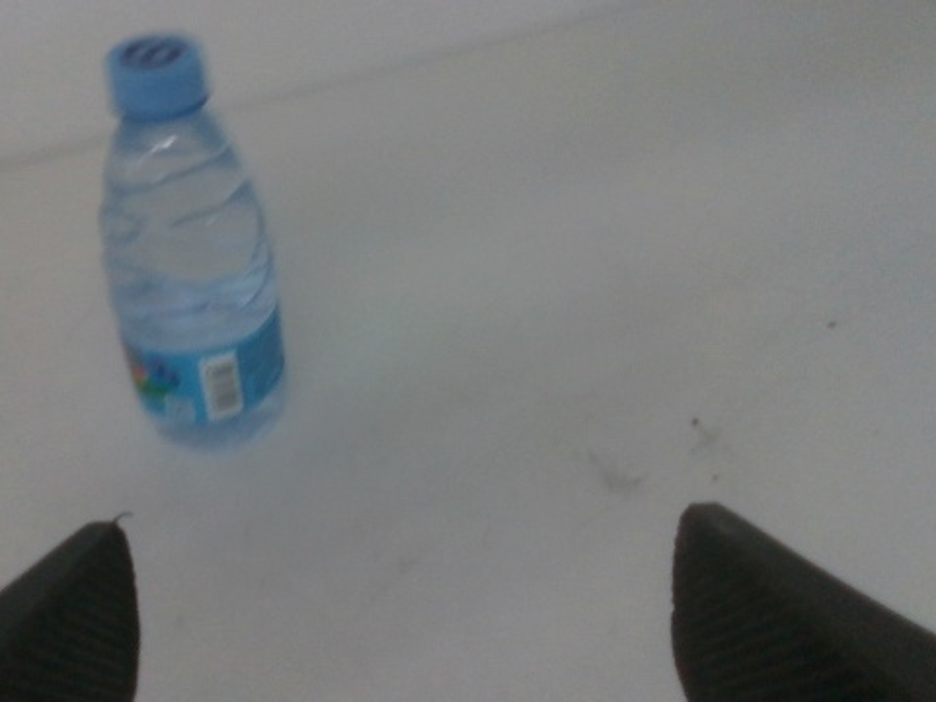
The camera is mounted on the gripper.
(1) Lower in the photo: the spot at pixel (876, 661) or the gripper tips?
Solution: the spot at pixel (876, 661)
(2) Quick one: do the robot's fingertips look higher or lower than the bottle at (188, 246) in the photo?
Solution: lower
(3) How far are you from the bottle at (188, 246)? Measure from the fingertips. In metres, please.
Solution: 0.221 metres
